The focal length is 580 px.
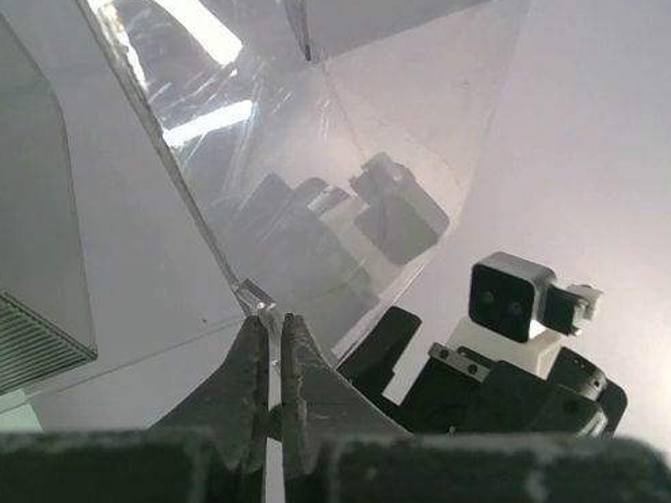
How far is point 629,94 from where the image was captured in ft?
2.082

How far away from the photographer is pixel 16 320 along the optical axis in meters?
0.252

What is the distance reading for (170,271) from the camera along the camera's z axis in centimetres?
58.7

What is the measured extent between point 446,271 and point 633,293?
217mm

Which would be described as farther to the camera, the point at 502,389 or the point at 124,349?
the point at 124,349

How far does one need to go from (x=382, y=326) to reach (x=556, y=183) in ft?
1.217

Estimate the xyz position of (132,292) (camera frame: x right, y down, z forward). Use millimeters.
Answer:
(-209, 42, 581)

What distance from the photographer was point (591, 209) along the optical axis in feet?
2.126

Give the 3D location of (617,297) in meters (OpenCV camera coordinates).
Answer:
(0.309, 0.051, 0.668)

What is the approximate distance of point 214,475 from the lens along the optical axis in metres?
0.040

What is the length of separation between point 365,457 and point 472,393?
0.318 metres

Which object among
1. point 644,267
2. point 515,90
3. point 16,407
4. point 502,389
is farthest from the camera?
point 644,267

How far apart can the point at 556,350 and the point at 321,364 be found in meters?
0.274

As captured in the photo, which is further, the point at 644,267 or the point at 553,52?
the point at 644,267

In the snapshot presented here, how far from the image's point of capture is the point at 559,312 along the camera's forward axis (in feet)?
1.081

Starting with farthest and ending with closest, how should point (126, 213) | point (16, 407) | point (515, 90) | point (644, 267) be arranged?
point (644, 267) > point (515, 90) > point (126, 213) > point (16, 407)

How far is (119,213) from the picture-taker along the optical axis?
1.860ft

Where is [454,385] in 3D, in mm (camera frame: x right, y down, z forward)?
(68, 77, 340)

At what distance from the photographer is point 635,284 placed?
669mm

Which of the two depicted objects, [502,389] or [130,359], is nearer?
[502,389]

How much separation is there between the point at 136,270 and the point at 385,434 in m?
0.543

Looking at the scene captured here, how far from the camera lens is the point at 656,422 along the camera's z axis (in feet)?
2.297

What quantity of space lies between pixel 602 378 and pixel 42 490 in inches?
15.89
